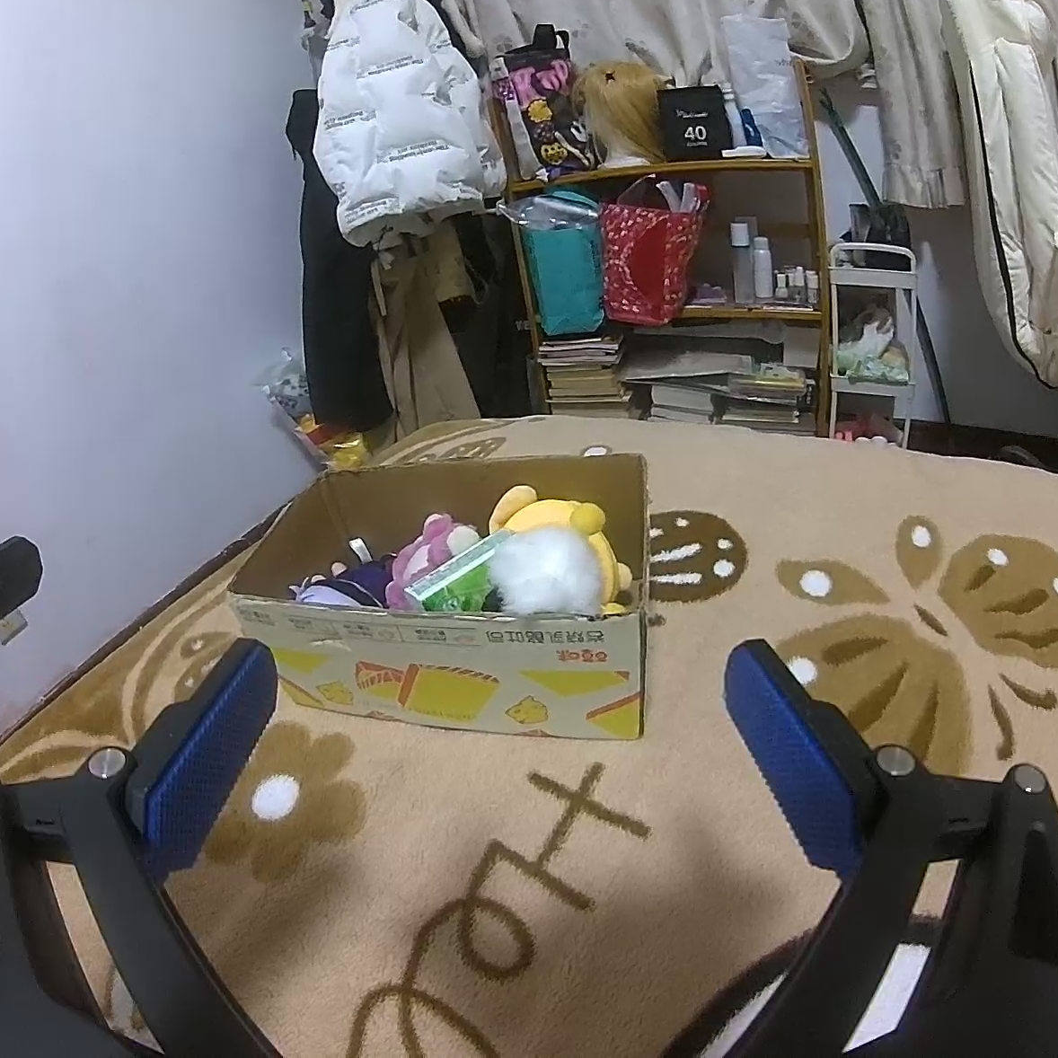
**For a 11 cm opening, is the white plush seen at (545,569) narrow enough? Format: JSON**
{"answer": true}

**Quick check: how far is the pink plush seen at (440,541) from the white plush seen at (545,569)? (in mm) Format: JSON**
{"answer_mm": 116}

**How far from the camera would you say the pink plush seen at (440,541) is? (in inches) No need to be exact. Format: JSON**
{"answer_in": 14}

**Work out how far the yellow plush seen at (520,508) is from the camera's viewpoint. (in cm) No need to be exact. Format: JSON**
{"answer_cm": 38}

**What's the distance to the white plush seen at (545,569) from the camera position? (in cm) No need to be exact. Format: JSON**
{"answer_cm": 25}

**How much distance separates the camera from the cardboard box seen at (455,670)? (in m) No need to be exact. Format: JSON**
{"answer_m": 0.29}

